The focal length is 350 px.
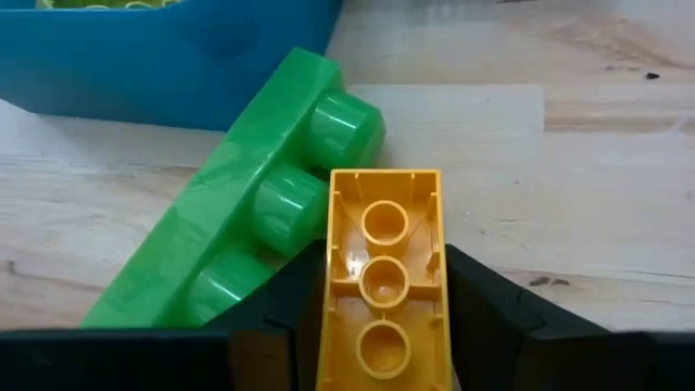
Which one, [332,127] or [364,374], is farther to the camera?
[332,127]

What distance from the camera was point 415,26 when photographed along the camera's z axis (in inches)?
5.49

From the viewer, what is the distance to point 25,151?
164mm

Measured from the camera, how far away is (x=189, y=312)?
90 mm

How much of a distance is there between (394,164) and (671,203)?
0.077m

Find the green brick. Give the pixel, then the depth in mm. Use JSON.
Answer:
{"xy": [254, 223], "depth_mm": 98}

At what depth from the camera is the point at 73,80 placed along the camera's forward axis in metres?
0.139

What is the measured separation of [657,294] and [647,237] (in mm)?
15

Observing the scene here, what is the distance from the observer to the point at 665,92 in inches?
4.21

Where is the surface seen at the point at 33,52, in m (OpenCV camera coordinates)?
(-0.116, -0.053, 0.129)

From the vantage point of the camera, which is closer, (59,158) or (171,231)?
(171,231)

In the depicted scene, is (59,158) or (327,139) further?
(59,158)

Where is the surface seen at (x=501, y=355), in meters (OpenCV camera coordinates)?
(0.029, 0.030, 0.066)

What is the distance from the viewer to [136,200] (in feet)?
0.453

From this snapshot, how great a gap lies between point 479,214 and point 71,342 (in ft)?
0.323

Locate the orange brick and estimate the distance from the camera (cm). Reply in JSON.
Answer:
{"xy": [382, 277], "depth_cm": 8.6}

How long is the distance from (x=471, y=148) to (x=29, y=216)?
0.587 feet

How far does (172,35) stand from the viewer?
4.12 inches

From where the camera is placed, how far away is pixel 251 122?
104 millimetres
